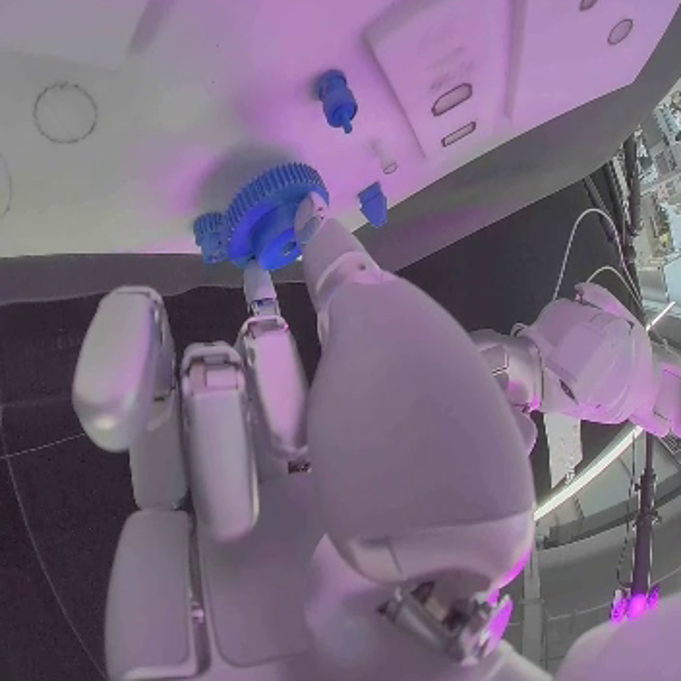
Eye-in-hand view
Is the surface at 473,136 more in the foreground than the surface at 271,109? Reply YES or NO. NO
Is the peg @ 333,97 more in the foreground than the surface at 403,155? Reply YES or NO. YES
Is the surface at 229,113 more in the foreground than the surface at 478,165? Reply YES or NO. YES
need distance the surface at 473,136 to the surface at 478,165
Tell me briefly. Somewhere around 8.2 cm.
